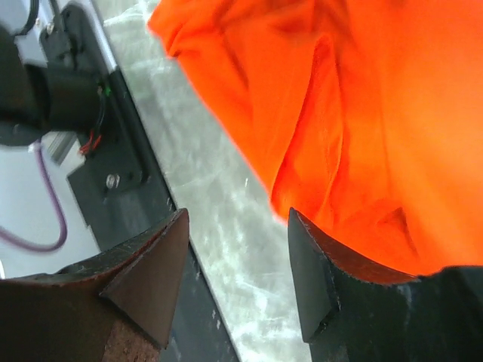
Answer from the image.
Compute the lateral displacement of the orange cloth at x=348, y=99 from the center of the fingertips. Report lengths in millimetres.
73 mm right
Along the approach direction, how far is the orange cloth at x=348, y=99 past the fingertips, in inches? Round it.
~4 in
